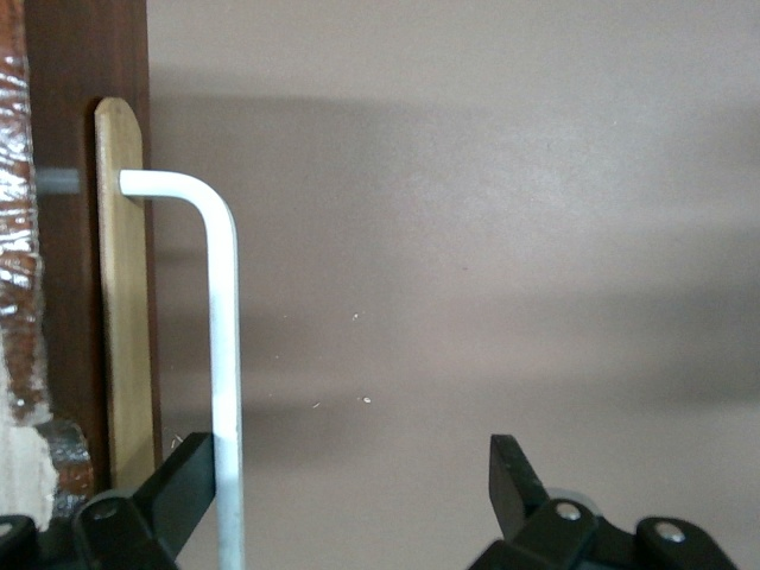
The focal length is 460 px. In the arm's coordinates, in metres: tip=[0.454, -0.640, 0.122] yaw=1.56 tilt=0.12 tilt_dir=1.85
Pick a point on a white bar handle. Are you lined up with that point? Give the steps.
White bar handle: at (138, 183)
Where the gripper would land: (345, 376)
Gap right in the image ≈ -0.062 m
Gap up in the image ≈ 0.096 m
Image right, in the arm's axes = (cos(yaw), sin(yaw)) = (cos(1.56), sin(1.56)) = (0.011, 1.000)
Image up, in the arm's axes = (-sin(yaw), cos(yaw)) = (-1.000, 0.011)
Move = gap right × image right + gap up × image up = -0.062 × (0.011, 1.000) + 0.096 × (-1.000, 0.011) = (-0.097, -0.061) m
New position = tip + move = (0.454, -0.640) + (-0.097, -0.061) = (0.357, -0.701) m
Distance to move = √((-0.097)² + (-0.061)²) = 0.115 m
Lined up (within 0.02 m)? 0.115 ≥ 0.02, so no
